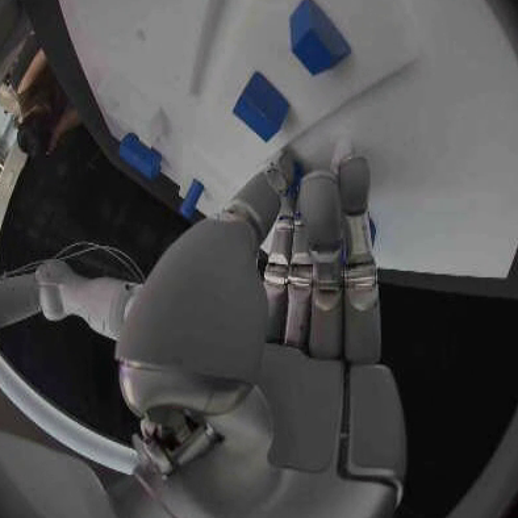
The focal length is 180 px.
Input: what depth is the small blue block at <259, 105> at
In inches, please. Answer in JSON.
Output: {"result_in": 2.6}
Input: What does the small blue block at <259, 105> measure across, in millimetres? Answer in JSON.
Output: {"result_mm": 20}
